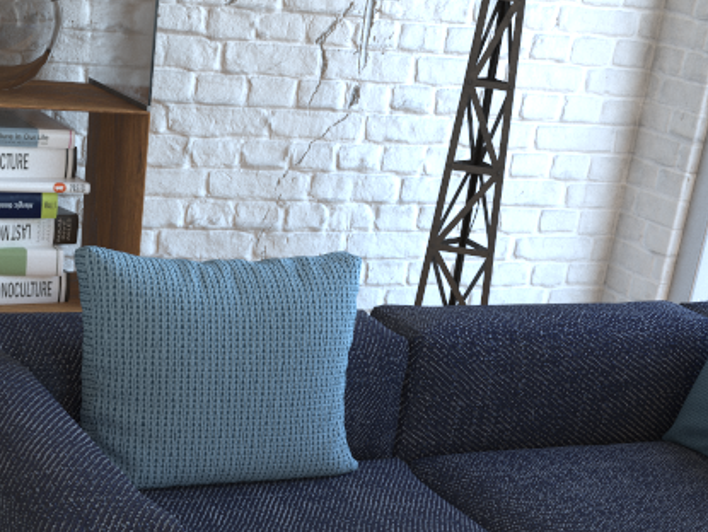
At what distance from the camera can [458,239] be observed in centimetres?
378

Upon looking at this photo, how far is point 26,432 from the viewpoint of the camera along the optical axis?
2.08m

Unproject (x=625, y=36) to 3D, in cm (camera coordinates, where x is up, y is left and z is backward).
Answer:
(58, -71, -421)

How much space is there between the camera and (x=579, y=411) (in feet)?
10.3

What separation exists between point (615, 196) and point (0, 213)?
1.89 meters

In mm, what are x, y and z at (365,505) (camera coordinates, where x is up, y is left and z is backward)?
(-412, -23, -2588)

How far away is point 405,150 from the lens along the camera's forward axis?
3.98 metres

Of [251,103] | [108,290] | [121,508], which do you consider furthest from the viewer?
[251,103]

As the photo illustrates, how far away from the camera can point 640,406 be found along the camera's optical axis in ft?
10.5

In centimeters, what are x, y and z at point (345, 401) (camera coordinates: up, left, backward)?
(-25, 2, -284)

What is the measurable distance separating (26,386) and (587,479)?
1130 millimetres

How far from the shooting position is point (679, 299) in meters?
4.18

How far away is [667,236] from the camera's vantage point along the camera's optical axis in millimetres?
4178

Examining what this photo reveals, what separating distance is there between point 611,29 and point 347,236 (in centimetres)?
89

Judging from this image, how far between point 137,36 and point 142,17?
4cm

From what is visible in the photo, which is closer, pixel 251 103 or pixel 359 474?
pixel 359 474

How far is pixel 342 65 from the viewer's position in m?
3.83

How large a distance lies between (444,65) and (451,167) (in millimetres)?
432

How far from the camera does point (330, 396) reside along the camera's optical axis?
105 inches

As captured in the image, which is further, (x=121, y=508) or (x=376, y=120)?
(x=376, y=120)

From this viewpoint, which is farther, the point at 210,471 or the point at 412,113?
the point at 412,113

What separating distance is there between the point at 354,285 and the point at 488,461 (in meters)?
0.48

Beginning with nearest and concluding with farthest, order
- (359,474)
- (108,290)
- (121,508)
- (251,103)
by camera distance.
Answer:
(121,508) → (108,290) → (359,474) → (251,103)
